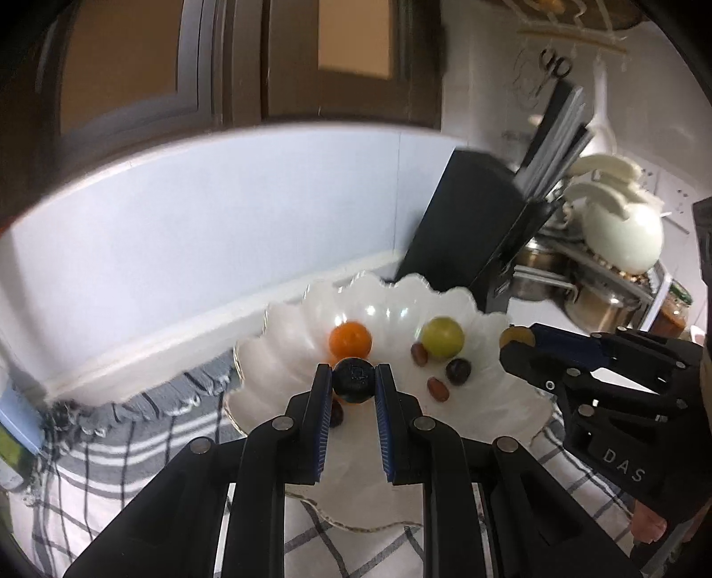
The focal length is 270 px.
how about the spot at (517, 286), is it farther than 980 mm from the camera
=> no
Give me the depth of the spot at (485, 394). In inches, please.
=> 9.7 in
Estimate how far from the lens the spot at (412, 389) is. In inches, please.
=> 10.6 in
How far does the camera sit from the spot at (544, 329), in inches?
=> 5.3 in
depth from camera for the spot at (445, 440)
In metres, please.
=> 0.069 m
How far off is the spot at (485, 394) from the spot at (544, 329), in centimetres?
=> 13.9 cm
